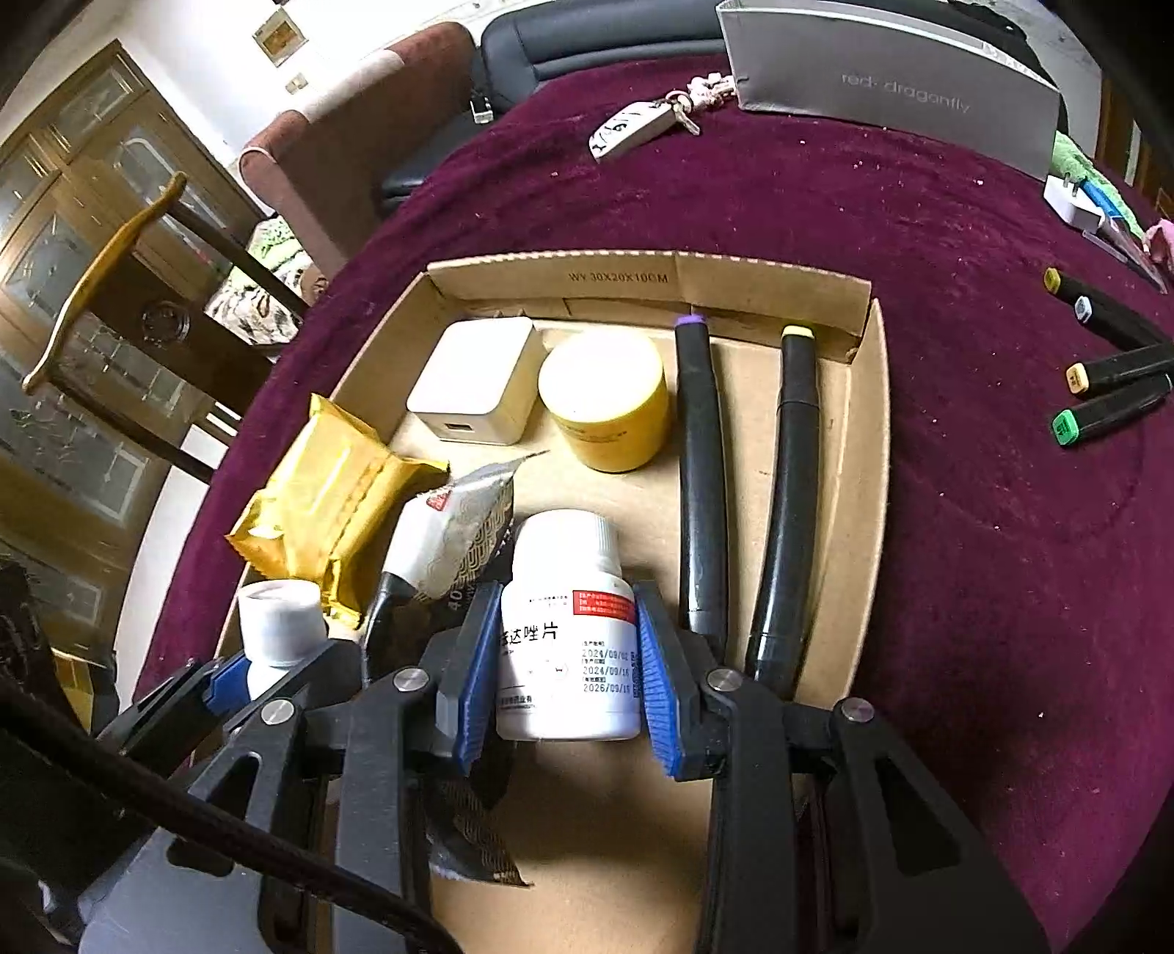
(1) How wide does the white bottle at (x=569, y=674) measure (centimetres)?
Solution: 3.0
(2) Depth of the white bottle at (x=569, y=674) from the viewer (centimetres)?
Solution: 9.1
